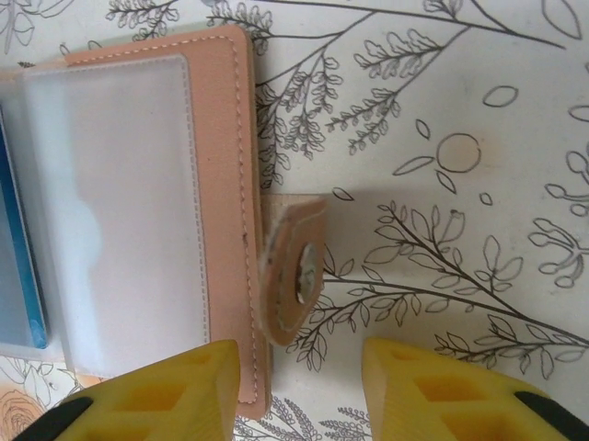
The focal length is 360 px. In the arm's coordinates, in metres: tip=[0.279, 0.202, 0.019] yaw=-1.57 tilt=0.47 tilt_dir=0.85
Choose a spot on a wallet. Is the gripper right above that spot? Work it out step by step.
Wallet: pixel (164, 256)
Spot straight below the gripper: (310, 344)
Gap right in the image ≈ -0.041 m
Gap up in the image ≈ 0.024 m
Image right, in the arm's axes = (cos(yaw), sin(yaw)) = (cos(-1.57), sin(-1.57)) = (0.001, -1.000)
Image up, in the arm's axes = (-sin(yaw), cos(yaw)) = (1.000, 0.001)
Move = gap right · image right + gap up · image up = -0.041 · (0.001, -1.000) + 0.024 · (1.000, 0.001) = (0.024, 0.041) m
Goal = tip + move = (0.279, 0.202) + (0.024, 0.041) = (0.303, 0.243) m
Length of the move = √(0.024² + 0.041²) = 0.048 m
Lined up (within 0.02 m)? 0.048 ≥ 0.02, so no
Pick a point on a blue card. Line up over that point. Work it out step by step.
Blue card: pixel (21, 311)
Spot straight below the gripper: (310, 344)
Gap right in the image ≈ -0.102 m
Gap up in the image ≈ 0.001 m
Image right, in the arm's axes = (cos(yaw), sin(yaw)) = (cos(-1.57), sin(-1.57)) = (0.001, -1.000)
Image up, in the arm's axes = (-sin(yaw), cos(yaw)) = (1.000, 0.001)
Move = gap right · image right + gap up · image up = -0.102 · (0.001, -1.000) + 0.001 · (1.000, 0.001) = (0.001, 0.102) m
Goal = tip + move = (0.279, 0.202) + (0.001, 0.102) = (0.280, 0.304) m
Length of the move = √(0.001² + 0.102²) = 0.102 m
Lined up to begin with (within 0.02 m)? 0.102 ≥ 0.02, so no
